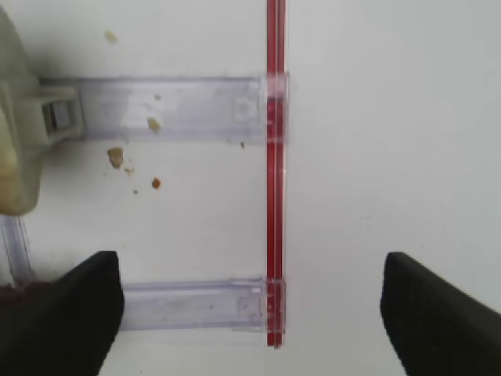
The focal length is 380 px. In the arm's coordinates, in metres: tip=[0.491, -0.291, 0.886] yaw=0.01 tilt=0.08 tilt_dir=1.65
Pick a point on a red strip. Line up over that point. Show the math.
Red strip: pixel (274, 156)
Going straight down, the gripper lands at: (252, 172)
Gap right in the picture: about 0.013 m
Gap up in the picture: about 0.011 m
Picture right, in the arm's axes = (cos(yaw), sin(yaw)) = (cos(0.01), sin(0.01)) = (1.000, 0.010)
Picture up, in the arm's axes = (-sin(yaw), cos(yaw)) = (-0.010, 1.000)
Move = gap right * picture right + gap up * picture up = 0.013 * (1.000, 0.010) + 0.011 * (-0.010, 1.000) = (0.013, 0.011) m
New position = tip + move = (0.491, -0.291) + (0.013, 0.011) = (0.504, -0.280) m
Length of the move = sqrt(0.013^2 + 0.011^2) = 0.017 m
Lined up before the move (within 0.02 m)? 0.017 < 0.02, so yes
